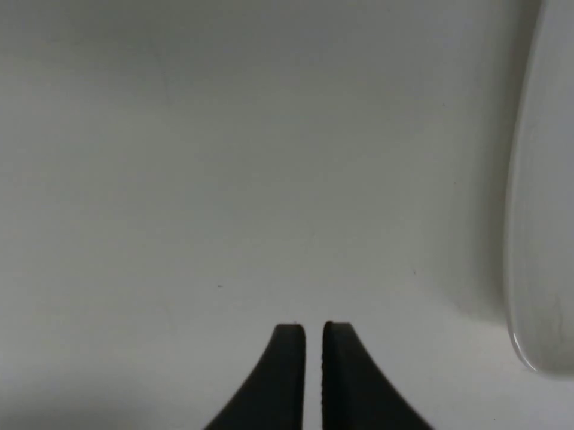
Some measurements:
[request] Range to pixel column 452, row 46?
[reply] 20.7 cm
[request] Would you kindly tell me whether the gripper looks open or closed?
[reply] Nearly closed, with a narrow gap
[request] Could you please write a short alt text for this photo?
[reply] Dark gripper tips above a pale surface
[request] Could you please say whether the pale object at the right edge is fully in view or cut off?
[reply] It is cut off by the right edge of the photo, so only part of it can be seen.
[request] Ranking pixel column 513, row 91 and pixel column 226, row 103 by distance from the camera, which comes out farther?
[reply] pixel column 513, row 91
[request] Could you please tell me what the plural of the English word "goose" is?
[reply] The plural of "goose" is "geese".
[request] How far is the point at pixel column 147, row 180 from me, looking through this camera?
[reply] 18.5 cm
